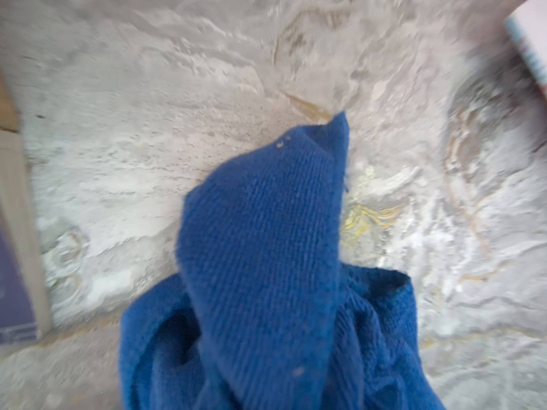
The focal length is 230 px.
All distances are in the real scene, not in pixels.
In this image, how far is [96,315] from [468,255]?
28.2cm

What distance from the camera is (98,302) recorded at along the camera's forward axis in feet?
0.588

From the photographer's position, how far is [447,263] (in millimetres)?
168

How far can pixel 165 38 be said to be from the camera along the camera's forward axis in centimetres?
17.8

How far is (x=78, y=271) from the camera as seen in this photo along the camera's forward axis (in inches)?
7.08

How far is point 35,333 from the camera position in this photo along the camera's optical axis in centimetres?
18.0

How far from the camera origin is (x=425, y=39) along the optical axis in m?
0.170

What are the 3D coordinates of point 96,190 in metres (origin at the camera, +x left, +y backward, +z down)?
(0.127, -0.180, -0.010)

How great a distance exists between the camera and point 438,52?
0.169 meters

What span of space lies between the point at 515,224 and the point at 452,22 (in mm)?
159

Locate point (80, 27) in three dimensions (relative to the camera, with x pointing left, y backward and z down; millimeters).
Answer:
(141, -181, -122)

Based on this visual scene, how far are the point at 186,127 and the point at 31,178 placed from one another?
115 millimetres

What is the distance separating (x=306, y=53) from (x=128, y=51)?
133mm

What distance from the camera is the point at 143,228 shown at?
0.585ft

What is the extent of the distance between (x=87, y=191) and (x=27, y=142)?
0.174 feet

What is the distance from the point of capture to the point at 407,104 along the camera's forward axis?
0.170m

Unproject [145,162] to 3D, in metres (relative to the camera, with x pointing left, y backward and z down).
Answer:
(0.093, -0.178, -0.029)

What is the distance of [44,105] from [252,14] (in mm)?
164
